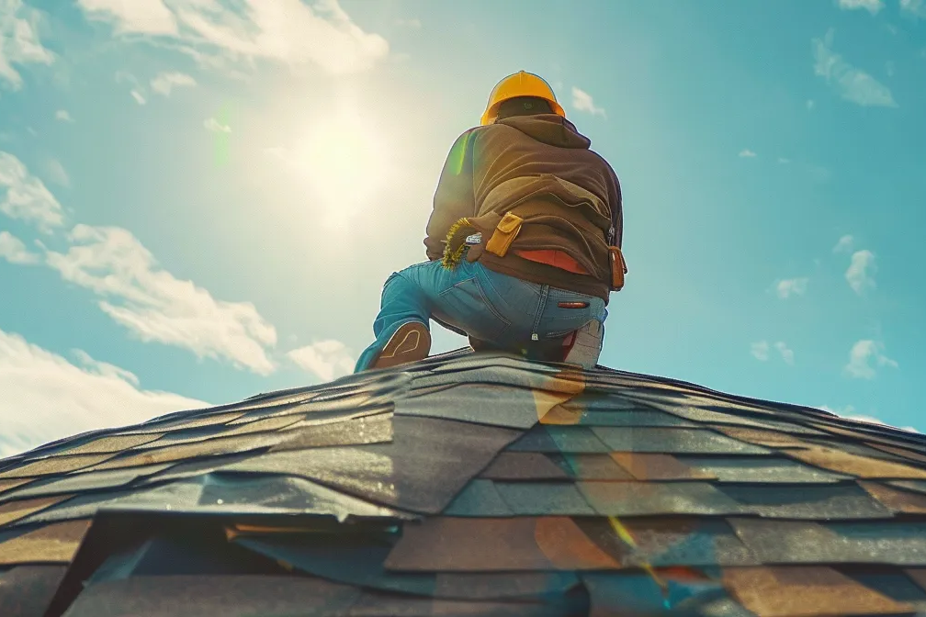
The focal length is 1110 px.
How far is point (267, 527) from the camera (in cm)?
137.0
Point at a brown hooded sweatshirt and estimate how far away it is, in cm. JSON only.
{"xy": [532, 189], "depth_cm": 304.7}
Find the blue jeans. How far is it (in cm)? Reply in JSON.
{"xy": [482, 308], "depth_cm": 306.7}
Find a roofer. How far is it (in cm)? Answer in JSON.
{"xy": [511, 239], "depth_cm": 293.7}
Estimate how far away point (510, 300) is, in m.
3.02
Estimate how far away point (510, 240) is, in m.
2.94
